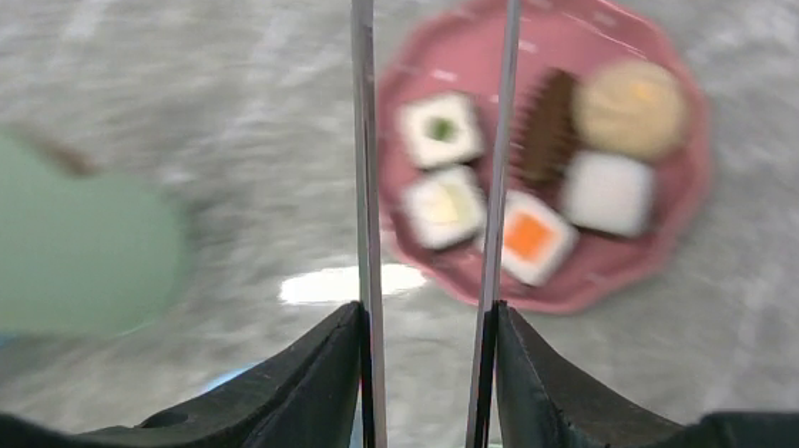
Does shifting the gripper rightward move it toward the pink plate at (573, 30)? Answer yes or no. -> Yes
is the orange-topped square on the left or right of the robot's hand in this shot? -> right
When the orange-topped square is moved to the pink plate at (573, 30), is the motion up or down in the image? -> up
